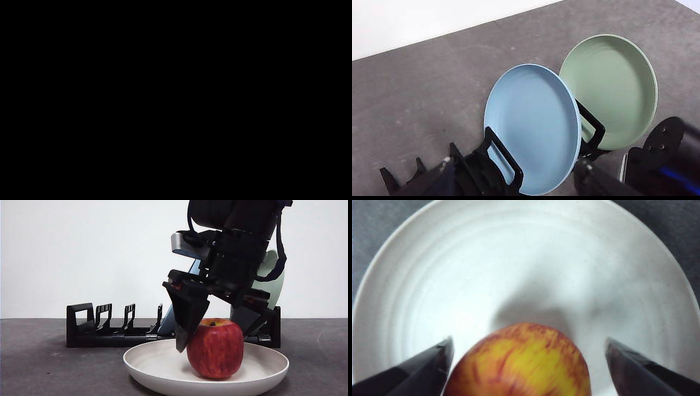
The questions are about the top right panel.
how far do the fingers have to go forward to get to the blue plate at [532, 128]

approximately 36.9 centimetres

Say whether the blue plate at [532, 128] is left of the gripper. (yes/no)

no

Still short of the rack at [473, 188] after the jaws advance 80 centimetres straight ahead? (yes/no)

no

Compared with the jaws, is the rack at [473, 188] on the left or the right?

left

